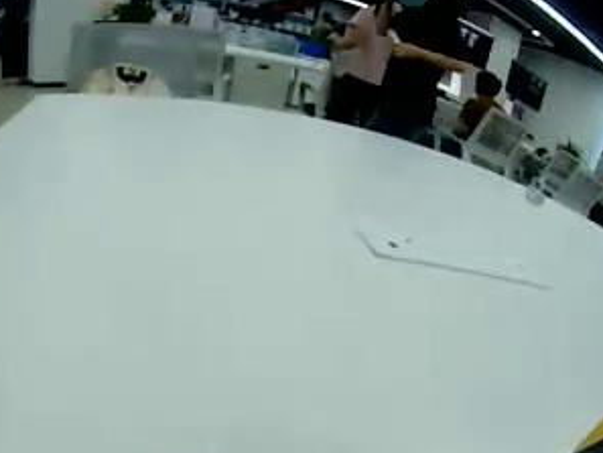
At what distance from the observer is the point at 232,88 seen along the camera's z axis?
117.37 inches

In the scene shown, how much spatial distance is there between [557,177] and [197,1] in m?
4.989

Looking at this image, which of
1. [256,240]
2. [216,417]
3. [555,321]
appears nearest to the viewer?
[216,417]

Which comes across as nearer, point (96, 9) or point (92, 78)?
point (92, 78)

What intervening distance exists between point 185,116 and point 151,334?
55.5cm

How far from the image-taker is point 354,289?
0.351 m

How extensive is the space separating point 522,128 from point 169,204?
311.6 centimetres

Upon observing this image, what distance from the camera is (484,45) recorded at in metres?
3.540

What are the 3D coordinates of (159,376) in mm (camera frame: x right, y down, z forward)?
(-76, 80, 212)

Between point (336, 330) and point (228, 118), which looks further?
point (228, 118)

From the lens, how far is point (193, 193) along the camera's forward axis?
0.429 metres

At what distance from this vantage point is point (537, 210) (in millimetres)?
959

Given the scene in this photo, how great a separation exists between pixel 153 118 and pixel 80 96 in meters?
0.218

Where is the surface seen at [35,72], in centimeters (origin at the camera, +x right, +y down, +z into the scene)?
(-310.8, -216.9, 447.9)

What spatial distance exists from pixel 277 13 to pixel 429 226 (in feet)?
20.446

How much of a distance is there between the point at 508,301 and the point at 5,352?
1.525ft

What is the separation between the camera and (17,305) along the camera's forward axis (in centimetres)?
22.5

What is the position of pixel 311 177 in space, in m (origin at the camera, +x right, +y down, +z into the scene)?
(0.015, -0.065, 0.573)

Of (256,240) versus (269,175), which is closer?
(256,240)

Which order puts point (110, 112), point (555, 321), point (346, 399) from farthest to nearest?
point (110, 112) → point (555, 321) → point (346, 399)

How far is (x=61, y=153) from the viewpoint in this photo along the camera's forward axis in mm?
464

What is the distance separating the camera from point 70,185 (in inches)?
15.22

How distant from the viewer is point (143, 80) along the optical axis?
1.322 m
